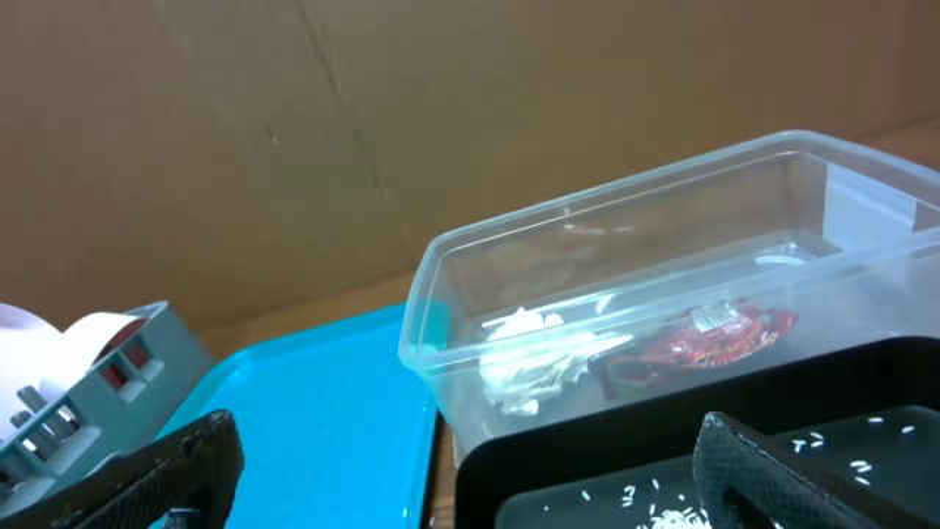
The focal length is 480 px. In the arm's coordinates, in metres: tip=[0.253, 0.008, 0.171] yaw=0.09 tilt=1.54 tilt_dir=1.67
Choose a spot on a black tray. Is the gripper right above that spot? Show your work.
Black tray: at (622, 447)
Spot straight below the gripper: below the picture
Gap right in the picture ≈ 0.037 m
Gap up in the picture ≈ 0.129 m
Picture right, in the arm's axes = (cos(yaw), sin(yaw)) = (cos(0.09), sin(0.09)) = (0.996, 0.090)
Picture up, in the arm's axes = (-sin(yaw), cos(yaw)) = (-0.090, 0.996)
Move = gap right × picture right + gap up × picture up = 0.037 × (0.996, 0.090) + 0.129 × (-0.090, 0.996) = (0.025, 0.132) m
New position = tip + move = (0.253, 0.008) + (0.025, 0.132) = (0.278, 0.140) m
Length of the move = √(0.025² + 0.132²) = 0.134 m
Lined up (within 0.02 m)? 0.134 ≥ 0.02, so no
